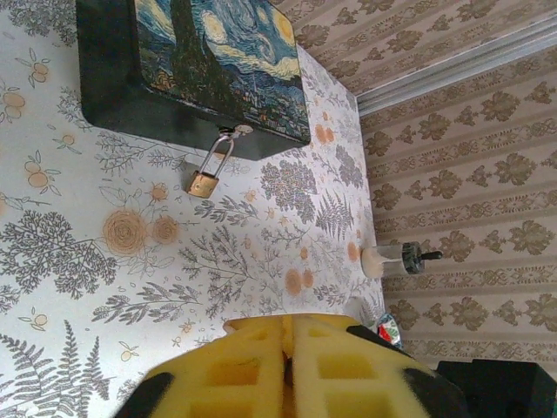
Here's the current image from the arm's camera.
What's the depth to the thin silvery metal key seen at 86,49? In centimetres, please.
not found
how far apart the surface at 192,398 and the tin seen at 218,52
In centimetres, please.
32.0 cm
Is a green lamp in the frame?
no
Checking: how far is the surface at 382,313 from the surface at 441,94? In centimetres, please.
52.5 cm
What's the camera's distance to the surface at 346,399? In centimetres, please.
5.8 cm
